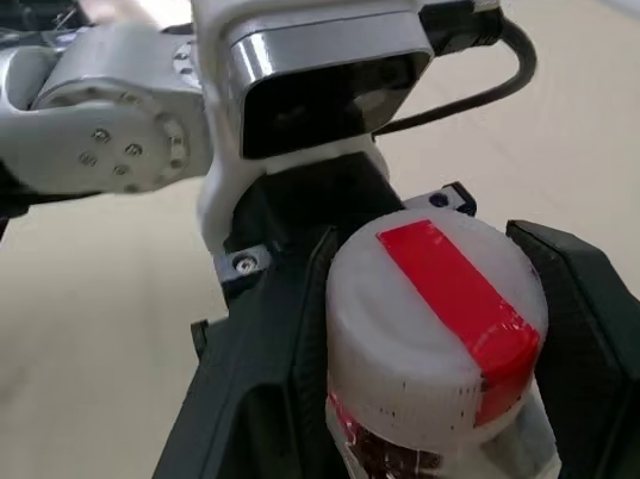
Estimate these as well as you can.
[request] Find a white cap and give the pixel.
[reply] (428, 318)
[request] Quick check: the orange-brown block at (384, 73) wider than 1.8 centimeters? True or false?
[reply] This photo doesn't show any orange-brown block.
